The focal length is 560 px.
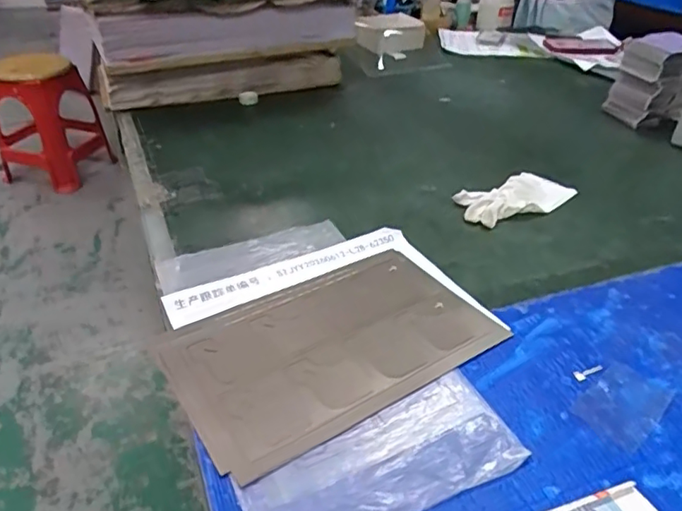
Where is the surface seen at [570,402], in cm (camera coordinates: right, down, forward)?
(20.1, 12.9, 48.9)

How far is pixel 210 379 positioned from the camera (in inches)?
19.31

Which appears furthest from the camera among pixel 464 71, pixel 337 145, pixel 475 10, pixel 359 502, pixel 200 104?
pixel 475 10

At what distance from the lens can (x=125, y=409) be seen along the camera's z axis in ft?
4.576

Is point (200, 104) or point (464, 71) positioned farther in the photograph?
point (464, 71)

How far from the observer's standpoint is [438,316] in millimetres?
580

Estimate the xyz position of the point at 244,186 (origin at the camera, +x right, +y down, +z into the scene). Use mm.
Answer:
(-136, -97, 786)

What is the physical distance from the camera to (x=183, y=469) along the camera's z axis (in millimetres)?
1307

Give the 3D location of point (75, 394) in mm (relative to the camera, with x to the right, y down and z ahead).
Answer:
(-674, 353, 1417)

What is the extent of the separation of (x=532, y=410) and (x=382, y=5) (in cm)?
142.5

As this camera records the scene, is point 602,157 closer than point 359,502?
No

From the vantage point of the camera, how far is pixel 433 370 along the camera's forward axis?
1.667ft

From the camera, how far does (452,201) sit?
2.553 feet

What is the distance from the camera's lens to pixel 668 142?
96.5 centimetres

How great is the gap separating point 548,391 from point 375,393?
15.5 centimetres

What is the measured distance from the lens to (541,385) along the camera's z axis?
502 mm

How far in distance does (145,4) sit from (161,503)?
1065 millimetres

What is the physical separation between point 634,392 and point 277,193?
0.500 m

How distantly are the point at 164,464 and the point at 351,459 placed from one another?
1021 millimetres

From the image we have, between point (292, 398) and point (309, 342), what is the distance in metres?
0.078

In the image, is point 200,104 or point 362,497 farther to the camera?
point 200,104

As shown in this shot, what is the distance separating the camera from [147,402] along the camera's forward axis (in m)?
1.397

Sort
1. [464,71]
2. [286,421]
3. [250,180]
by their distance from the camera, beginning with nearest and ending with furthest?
[286,421], [250,180], [464,71]
